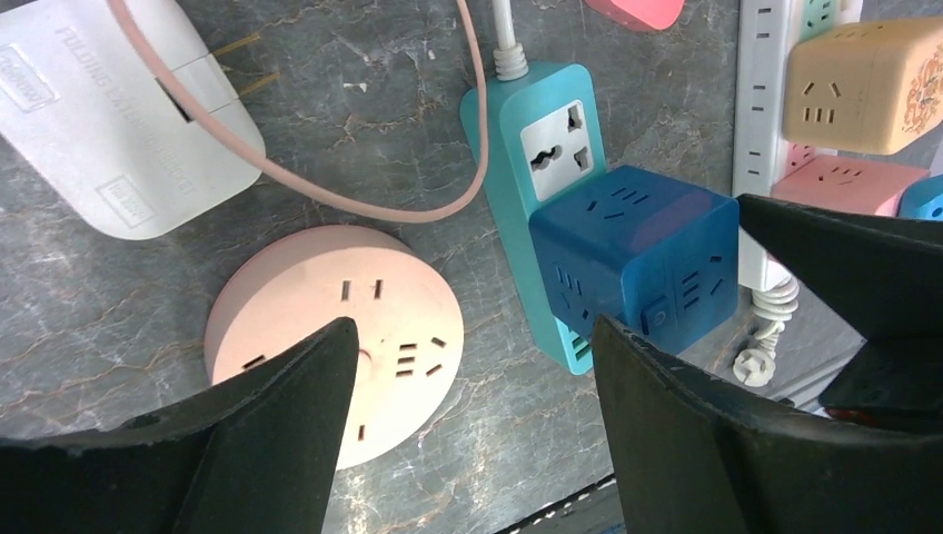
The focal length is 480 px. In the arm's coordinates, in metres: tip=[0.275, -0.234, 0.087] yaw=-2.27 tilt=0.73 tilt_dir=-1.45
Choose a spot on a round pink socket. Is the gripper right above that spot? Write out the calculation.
Round pink socket: at (300, 296)
Spot straight below the gripper: (407, 277)
Error right in the picture ≈ -0.040 m
Error up in the picture ≈ 0.001 m
Picture right, in the arm's axes = (cos(yaw), sin(yaw)) = (cos(-2.27), sin(-2.27)) = (-0.644, -0.765)
Picture up, in the arm's axes = (-sin(yaw), cos(yaw)) = (0.765, -0.644)
Move = error right × picture right + error up × picture up = -0.040 × (-0.644, -0.765) + 0.001 × (0.765, -0.644) = (0.027, 0.030) m
Goal = tip + move = (0.275, -0.234) + (0.027, 0.030) = (0.302, -0.204) m
Length of the move = √(0.027² + 0.030²) = 0.040 m
Lined up (within 0.02 m)? 0.040 ≥ 0.02, so no
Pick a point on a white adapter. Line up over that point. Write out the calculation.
White adapter: at (122, 122)
Spot straight below the gripper: (407, 277)
Error right in the picture ≈ -0.081 m
Error up in the picture ≈ 0.062 m
Picture right, in the arm's axes = (cos(yaw), sin(yaw)) = (cos(-2.27), sin(-2.27)) = (-0.644, -0.765)
Picture up, in the arm's axes = (-sin(yaw), cos(yaw)) = (0.765, -0.644)
Move = error right × picture right + error up × picture up = -0.081 × (-0.644, -0.765) + 0.062 × (0.765, -0.644) = (0.100, 0.022) m
Goal = tip + move = (0.275, -0.234) + (0.100, 0.022) = (0.375, -0.212) m
Length of the move = √(0.100² + 0.022²) = 0.102 m
Lined up already (within 0.02 m)? 0.102 ≥ 0.02, so no
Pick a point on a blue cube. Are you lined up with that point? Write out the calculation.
Blue cube: at (634, 251)
Spot straight below the gripper: (407, 277)
Error right in the picture ≈ 0.060 m
Error up in the picture ≈ 0.016 m
Picture right, in the arm's axes = (cos(yaw), sin(yaw)) = (cos(-2.27), sin(-2.27)) = (-0.644, -0.765)
Picture up, in the arm's axes = (-sin(yaw), cos(yaw)) = (0.765, -0.644)
Move = error right × picture right + error up × picture up = 0.060 × (-0.644, -0.765) + 0.016 × (0.765, -0.644) = (-0.026, -0.056) m
Goal = tip + move = (0.275, -0.234) + (-0.026, -0.056) = (0.249, -0.290) m
Length of the move = √((-0.026)² + (-0.056)²) = 0.062 m
Lined up (within 0.02 m)? 0.062 ≥ 0.02, so no
